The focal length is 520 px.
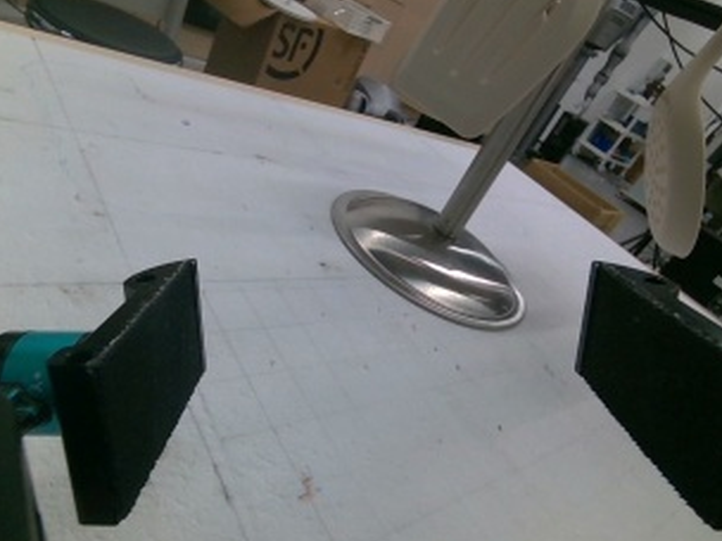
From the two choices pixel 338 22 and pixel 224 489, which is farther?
pixel 338 22

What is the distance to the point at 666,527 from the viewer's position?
236mm

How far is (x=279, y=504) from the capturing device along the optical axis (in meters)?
0.156

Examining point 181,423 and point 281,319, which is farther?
point 281,319

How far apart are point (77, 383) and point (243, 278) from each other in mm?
190

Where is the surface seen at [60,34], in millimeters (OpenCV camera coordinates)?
(-581, -457, 959)

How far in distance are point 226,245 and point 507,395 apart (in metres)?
0.159

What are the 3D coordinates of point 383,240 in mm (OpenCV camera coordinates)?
(14, -19, 322)

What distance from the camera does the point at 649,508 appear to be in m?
0.241

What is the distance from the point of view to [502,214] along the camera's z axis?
20.72 inches

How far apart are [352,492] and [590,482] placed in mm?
126

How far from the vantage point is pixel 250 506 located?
151mm

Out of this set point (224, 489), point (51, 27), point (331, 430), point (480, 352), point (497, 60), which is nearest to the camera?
point (224, 489)

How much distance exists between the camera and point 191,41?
2.412m

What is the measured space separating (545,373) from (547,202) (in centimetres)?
42.6

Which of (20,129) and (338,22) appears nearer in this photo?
(20,129)

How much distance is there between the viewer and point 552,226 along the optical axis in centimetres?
58.7

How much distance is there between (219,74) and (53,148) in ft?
5.713

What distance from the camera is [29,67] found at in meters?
0.307

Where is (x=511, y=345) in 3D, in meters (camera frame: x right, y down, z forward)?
(0.089, 0.044, 0.307)

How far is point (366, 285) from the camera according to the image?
285 millimetres

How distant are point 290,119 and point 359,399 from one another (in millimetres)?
313

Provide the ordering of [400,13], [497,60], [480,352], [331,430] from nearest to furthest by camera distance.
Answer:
[331,430], [497,60], [480,352], [400,13]
